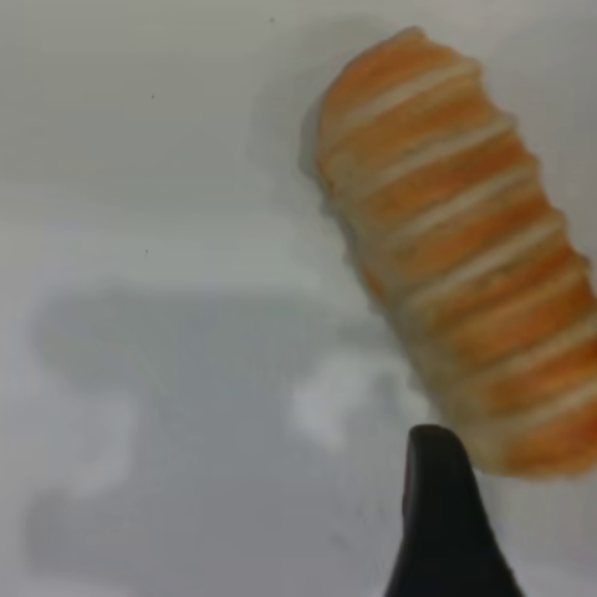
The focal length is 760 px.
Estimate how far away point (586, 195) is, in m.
0.28
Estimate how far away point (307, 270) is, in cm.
25.8
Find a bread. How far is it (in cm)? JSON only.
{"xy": [474, 248], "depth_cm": 22.5}
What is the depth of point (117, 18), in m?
0.26
